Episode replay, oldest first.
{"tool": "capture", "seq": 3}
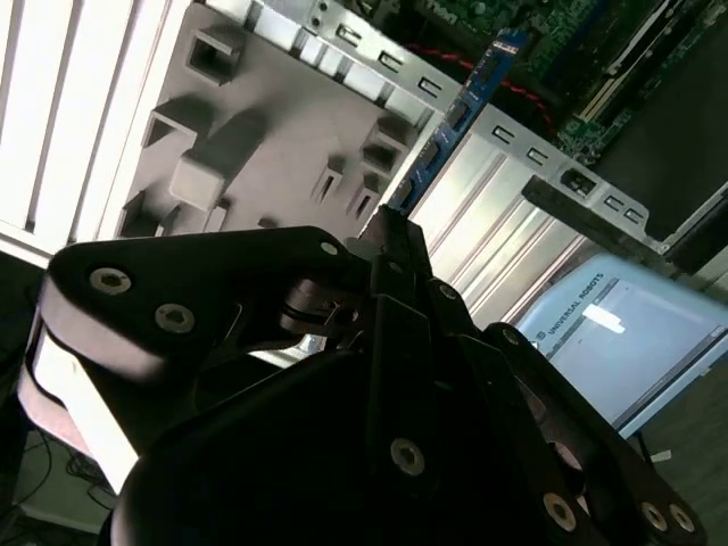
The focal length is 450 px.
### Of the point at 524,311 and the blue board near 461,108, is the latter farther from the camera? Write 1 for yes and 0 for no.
0

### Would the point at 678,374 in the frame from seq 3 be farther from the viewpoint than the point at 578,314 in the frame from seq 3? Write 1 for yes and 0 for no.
1

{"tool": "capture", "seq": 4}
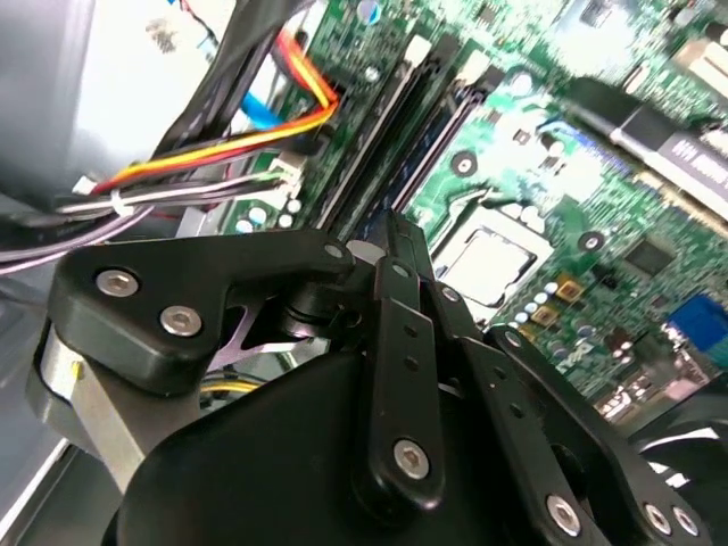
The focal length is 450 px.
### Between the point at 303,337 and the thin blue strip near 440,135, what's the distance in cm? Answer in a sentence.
Measured in 3D, the distance from the point at 303,337 to the thin blue strip near 440,135 is 10.8 centimeters.

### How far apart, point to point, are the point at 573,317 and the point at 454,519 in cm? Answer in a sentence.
The estimated distance from the point at 454,519 to the point at 573,317 is 20.2 centimeters.

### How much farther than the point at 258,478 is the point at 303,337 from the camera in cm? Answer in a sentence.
How much farther the point at 303,337 is than the point at 258,478 from the camera: 5.2 centimeters.

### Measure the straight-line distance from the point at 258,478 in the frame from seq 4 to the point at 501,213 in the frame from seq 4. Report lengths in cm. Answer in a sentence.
The 3D distance between the point at 258,478 in the frame from seq 4 and the point at 501,213 in the frame from seq 4 comes to 17.3 centimeters.

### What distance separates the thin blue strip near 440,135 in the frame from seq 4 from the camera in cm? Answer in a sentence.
The distance between the lens and the thin blue strip near 440,135 in the frame from seq 4 is 17.9 centimeters.

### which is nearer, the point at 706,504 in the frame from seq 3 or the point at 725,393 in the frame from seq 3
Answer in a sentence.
The nearer to the camera, of the point at 706,504 in the frame from seq 3 and the point at 725,393 in the frame from seq 3, is the point at 725,393 in the frame from seq 3.

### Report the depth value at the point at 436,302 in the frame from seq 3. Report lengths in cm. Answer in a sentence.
Looking through the camera, the point at 436,302 in the frame from seq 3 is about 12.0 centimeters away.

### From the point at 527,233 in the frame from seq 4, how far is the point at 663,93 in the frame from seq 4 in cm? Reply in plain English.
Straight-line distance, the point at 527,233 in the frame from seq 4 to the point at 663,93 in the frame from seq 4: 7.5 centimeters.

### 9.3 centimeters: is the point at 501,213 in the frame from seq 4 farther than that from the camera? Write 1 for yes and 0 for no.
1

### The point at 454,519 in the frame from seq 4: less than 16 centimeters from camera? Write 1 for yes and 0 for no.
1

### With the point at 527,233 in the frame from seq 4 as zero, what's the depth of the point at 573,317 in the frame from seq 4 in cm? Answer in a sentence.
Behind the point at 527,233 in the frame from seq 4, at a greater camera distance, sits the point at 573,317 in the frame from seq 4, by 3.1 centimeters.

